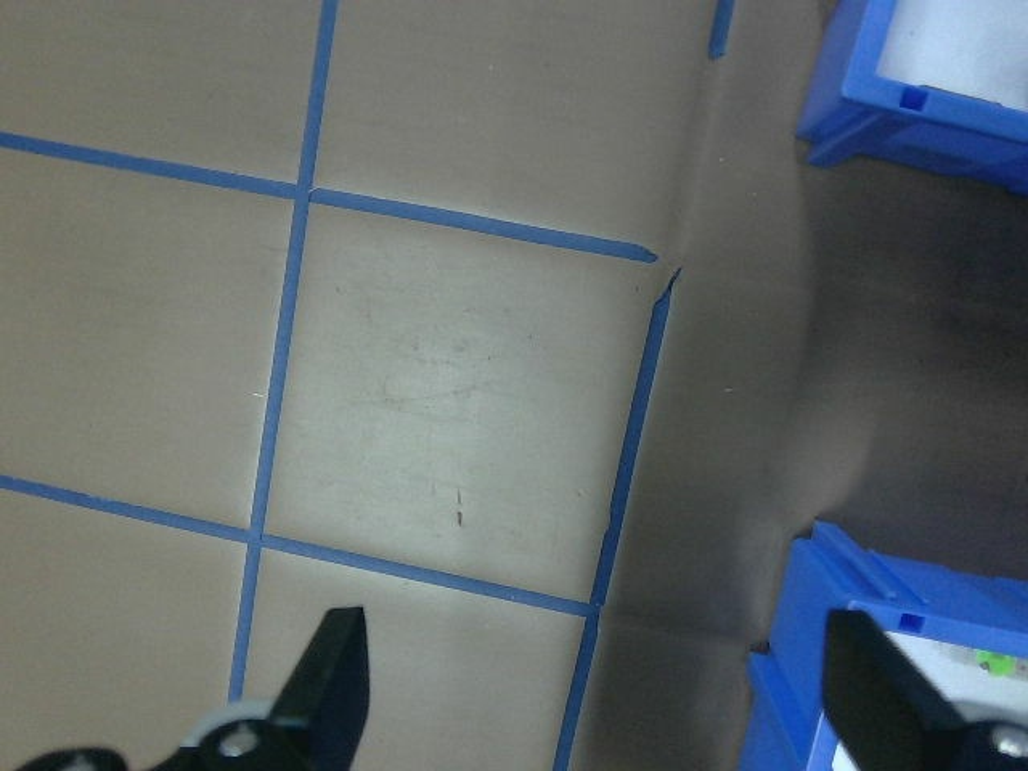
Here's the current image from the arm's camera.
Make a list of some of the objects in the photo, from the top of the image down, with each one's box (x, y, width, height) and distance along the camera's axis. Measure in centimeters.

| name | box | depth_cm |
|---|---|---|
| blue plastic bin | [798, 0, 230, 194] | 34.3 |
| blue plastic bin | [739, 524, 289, 247] | 40.9 |
| green object | [977, 651, 40, 27] | 41.7 |

